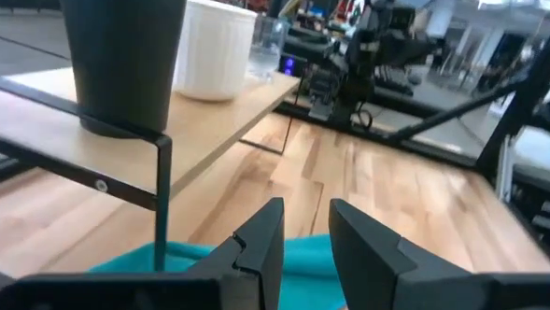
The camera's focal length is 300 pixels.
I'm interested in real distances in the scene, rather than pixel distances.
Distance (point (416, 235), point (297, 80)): 0.343 m.
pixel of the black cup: (123, 51)
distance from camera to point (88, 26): 0.178 m.
